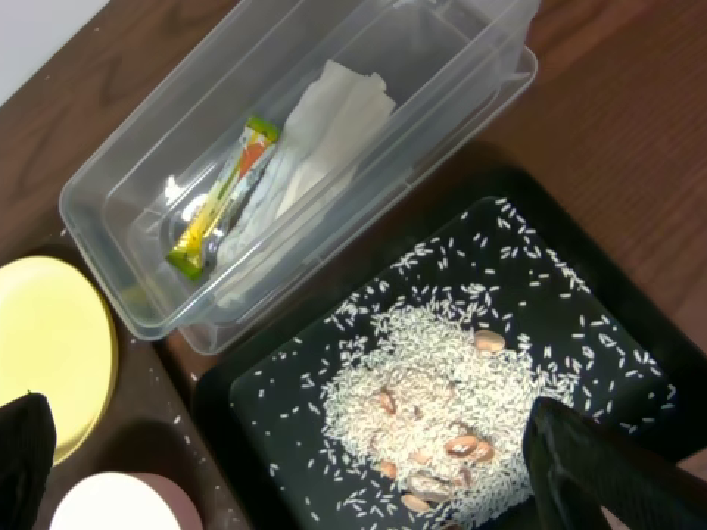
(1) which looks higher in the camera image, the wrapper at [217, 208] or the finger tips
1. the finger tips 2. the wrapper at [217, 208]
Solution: 2
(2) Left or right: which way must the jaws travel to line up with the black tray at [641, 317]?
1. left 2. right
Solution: 2
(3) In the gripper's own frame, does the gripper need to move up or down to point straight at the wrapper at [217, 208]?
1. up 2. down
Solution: 2
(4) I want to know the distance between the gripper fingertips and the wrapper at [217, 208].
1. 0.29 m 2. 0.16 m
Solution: 1
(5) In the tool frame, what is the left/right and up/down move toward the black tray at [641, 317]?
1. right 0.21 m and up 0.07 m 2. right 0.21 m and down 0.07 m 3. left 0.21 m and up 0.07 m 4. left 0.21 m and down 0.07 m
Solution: 2
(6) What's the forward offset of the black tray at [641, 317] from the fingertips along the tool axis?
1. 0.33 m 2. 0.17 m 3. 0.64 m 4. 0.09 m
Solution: 2
